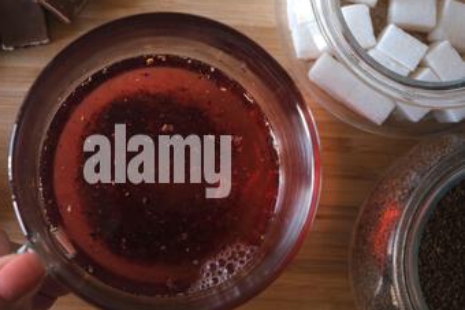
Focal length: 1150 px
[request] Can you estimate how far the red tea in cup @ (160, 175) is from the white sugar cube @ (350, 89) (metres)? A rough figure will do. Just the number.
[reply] 0.07
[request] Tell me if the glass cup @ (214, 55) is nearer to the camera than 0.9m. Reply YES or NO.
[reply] YES
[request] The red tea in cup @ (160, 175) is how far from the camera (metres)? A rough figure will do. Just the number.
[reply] 0.37
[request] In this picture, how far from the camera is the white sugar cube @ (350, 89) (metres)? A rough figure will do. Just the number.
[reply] 0.38
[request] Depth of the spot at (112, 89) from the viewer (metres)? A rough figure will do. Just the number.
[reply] 0.37
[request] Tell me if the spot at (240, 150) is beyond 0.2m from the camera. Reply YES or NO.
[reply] YES
